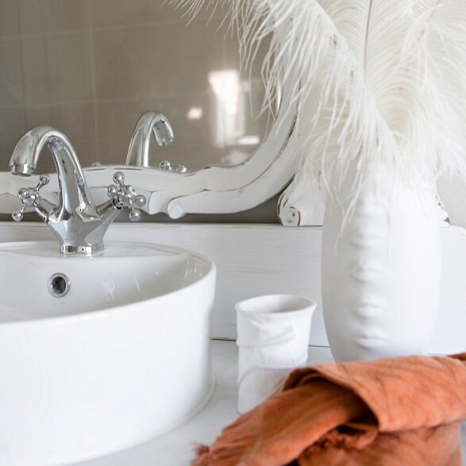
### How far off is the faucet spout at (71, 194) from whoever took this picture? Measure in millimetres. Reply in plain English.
The range from the camera to the faucet spout at (71, 194) is 1176mm.

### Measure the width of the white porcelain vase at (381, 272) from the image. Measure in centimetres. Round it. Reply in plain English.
The real-world width of the white porcelain vase at (381, 272) is close to 11cm.

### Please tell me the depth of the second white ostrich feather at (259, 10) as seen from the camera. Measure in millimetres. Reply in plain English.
The second white ostrich feather at (259, 10) sits 1089mm from the camera.

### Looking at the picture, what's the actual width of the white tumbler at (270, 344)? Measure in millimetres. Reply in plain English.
In reality, the white tumbler at (270, 344) is 66mm wide.

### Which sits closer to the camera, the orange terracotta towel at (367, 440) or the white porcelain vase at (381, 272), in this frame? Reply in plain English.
Of the orange terracotta towel at (367, 440) and the white porcelain vase at (381, 272), the lower depth value goes to the orange terracotta towel.

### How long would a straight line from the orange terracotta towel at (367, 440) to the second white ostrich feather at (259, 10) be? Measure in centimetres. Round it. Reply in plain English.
As the crow flies, the orange terracotta towel at (367, 440) to the second white ostrich feather at (259, 10) is 47cm.

